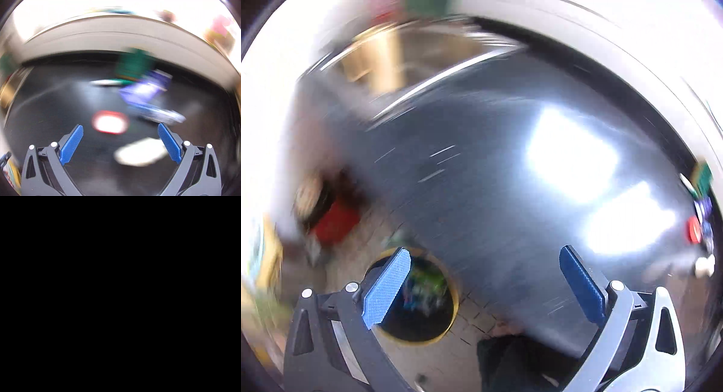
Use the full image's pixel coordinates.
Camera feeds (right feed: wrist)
Out of the spot at x=383, y=176 and the spot at x=561, y=64, which is closer in?
1. the spot at x=561, y=64
2. the spot at x=383, y=176
Answer: 2
Which of the two, the spot at x=543, y=88 or the dark glossy table at pixel x=482, y=151, is further from the camera?
1. the spot at x=543, y=88
2. the dark glossy table at pixel x=482, y=151
Answer: 1
The spot at x=492, y=67 or the spot at x=495, y=197: which one is farther away from the camera?
1. the spot at x=492, y=67
2. the spot at x=495, y=197
Answer: 1
Compute the depth of the spot at x=568, y=212 in camera coordinates.
1. 63.1 cm
2. 18.1 cm
3. 33.8 cm
Answer: 2
Give the depth of the spot at x=537, y=230 relative to the camera.
1. 17.3 cm
2. 63.2 cm
3. 33.0 cm
Answer: 1
